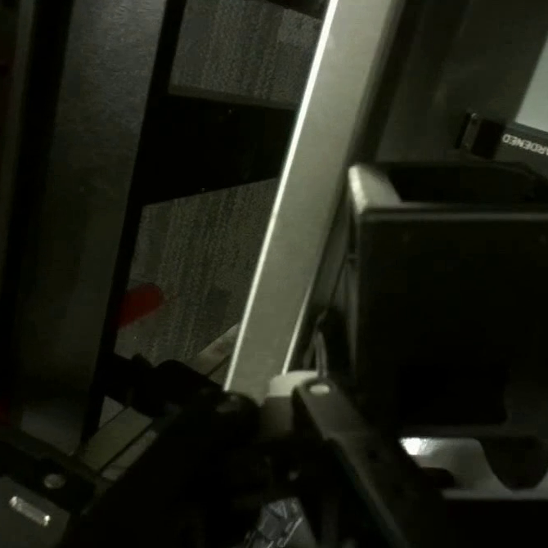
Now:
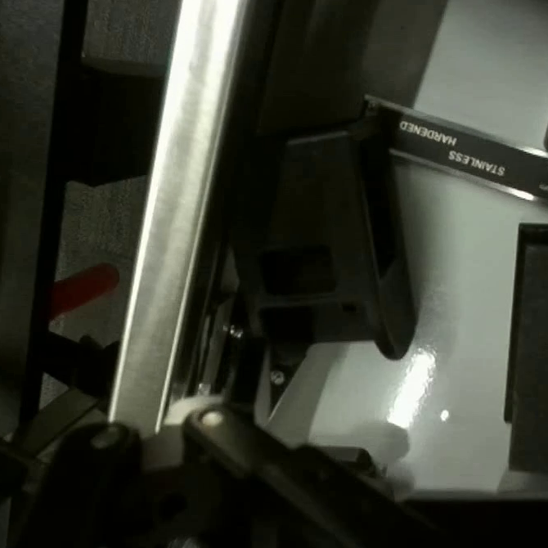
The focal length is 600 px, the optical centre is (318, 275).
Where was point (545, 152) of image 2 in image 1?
out of view
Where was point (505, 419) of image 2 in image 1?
out of view
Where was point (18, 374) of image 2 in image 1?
[83, 389]
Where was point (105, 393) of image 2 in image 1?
[160, 413]
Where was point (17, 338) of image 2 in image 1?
[86, 352]
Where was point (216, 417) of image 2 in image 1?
on the gripper
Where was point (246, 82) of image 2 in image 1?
[383, 83]
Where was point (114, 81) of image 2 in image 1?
[170, 104]
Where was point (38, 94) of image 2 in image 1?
[130, 106]
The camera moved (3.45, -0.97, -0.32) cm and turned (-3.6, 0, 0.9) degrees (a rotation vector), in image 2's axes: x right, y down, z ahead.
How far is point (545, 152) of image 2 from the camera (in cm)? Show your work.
Same point in image 1: out of view, so can't triangulate
Estimated depth ≈ 19.7 cm
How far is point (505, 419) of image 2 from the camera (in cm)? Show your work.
Same point in image 1: out of view, so can't triangulate
Estimated depth ≈ 22.9 cm
